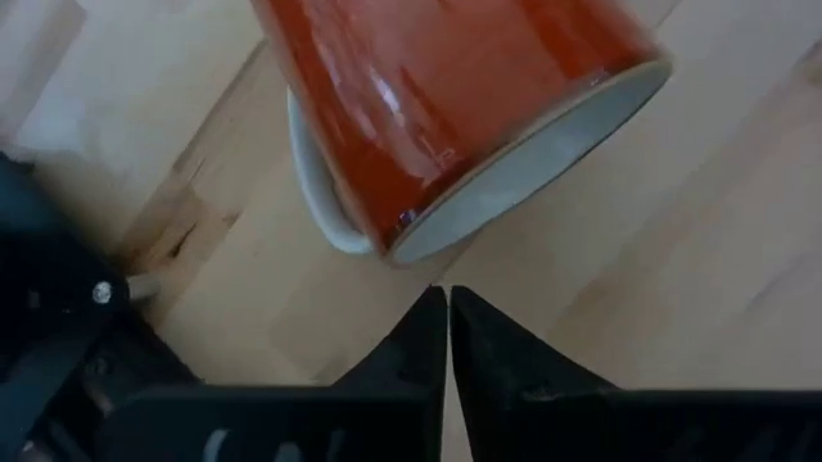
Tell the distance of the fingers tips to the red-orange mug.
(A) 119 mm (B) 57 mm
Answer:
B
